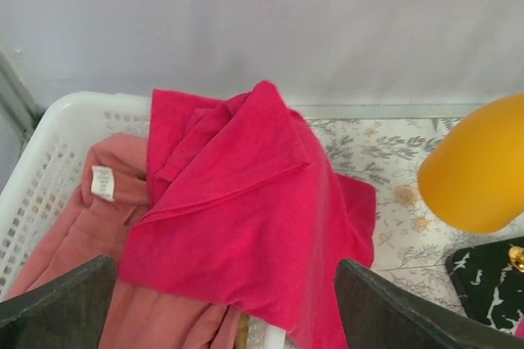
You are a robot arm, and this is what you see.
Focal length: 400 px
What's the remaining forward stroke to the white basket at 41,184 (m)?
approximately 0.190 m
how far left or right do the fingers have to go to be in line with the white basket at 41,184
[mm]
left 179 mm
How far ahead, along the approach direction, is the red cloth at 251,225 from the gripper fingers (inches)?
approximately 5.1 in
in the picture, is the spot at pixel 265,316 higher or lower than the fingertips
lower
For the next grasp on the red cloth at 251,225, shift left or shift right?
right
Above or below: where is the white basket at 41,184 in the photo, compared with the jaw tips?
above
